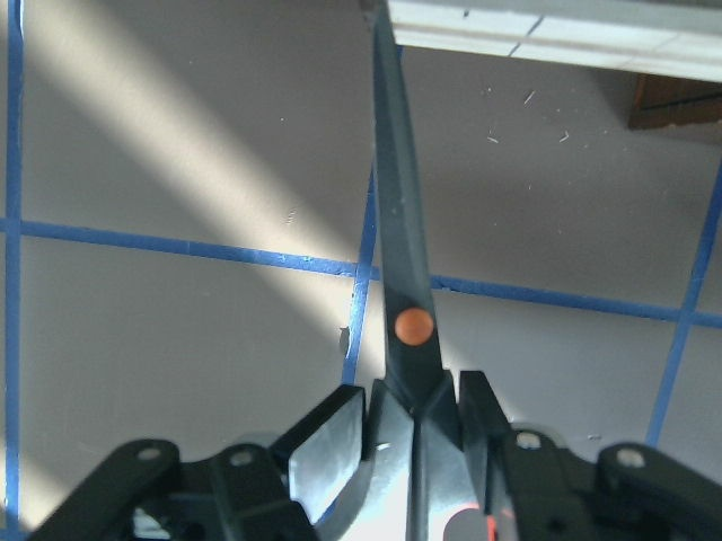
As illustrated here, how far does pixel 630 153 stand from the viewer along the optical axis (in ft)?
1.16

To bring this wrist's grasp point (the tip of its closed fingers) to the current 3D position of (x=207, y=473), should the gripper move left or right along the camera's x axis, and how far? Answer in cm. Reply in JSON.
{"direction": "left", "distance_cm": 4.3}

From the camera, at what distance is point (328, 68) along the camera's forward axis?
335 millimetres

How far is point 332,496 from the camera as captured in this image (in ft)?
0.28

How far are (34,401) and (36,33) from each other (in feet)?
0.82

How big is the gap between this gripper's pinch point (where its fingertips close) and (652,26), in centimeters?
14.8

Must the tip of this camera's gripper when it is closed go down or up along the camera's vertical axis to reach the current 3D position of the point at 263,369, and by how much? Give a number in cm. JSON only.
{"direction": "down", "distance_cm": 3.3}

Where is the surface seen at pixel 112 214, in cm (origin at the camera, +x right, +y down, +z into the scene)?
(-17.1, -3.6, 35.0)

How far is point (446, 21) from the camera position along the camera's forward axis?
19.7 cm

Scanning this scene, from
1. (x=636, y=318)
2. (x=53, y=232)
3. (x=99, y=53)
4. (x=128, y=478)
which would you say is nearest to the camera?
(x=128, y=478)

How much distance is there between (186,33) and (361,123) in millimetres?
122

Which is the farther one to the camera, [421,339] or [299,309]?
[299,309]

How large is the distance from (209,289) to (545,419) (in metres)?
0.26

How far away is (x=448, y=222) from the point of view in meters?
0.36

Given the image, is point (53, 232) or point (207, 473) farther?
point (53, 232)

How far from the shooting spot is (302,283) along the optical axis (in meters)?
0.36

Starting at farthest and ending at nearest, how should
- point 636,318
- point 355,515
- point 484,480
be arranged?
1. point 636,318
2. point 355,515
3. point 484,480

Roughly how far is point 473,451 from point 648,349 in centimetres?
30.8

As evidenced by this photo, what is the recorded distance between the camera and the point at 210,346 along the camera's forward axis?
37.2cm

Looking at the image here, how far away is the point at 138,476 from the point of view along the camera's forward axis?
3.82 inches

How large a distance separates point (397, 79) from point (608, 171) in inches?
10.06

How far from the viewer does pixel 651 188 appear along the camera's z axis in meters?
0.36

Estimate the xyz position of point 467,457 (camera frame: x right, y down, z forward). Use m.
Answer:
(0.026, 0.051, 0.143)

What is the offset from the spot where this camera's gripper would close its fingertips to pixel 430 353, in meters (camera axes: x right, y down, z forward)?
(0.005, -0.015, -0.013)

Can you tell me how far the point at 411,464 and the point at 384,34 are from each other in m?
0.13

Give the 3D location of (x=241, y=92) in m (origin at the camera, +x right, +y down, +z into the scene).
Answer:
(-0.082, -0.113, 0.337)

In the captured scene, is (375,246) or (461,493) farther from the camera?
(375,246)
